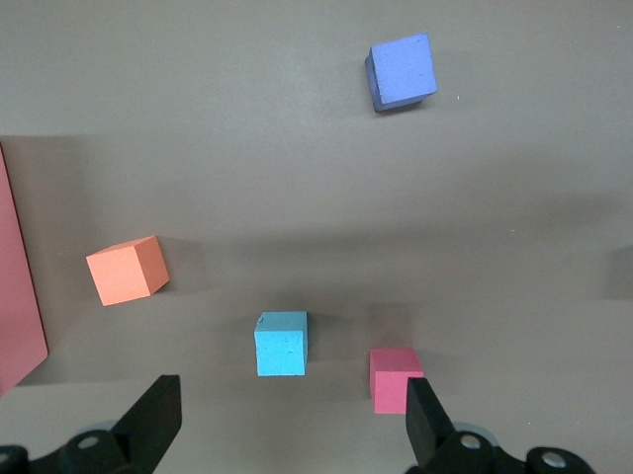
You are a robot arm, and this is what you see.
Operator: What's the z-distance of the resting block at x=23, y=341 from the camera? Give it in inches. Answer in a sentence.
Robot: Measured from the camera, the resting block at x=23, y=341 is 18.9 inches away.
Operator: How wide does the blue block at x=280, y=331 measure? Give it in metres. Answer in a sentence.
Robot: The blue block at x=280, y=331 is approximately 0.061 metres in width.
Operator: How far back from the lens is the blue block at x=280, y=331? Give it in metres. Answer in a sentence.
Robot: The camera is separated from the blue block at x=280, y=331 by 0.452 metres.
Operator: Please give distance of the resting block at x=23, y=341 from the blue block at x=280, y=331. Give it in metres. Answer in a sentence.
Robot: The estimated distance from the blue block at x=280, y=331 to the resting block at x=23, y=341 is 0.329 metres.
